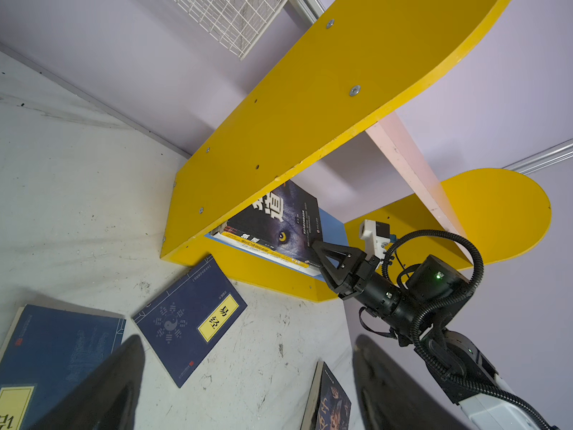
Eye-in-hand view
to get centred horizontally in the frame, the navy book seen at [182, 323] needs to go right.
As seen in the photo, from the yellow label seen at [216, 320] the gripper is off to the right.
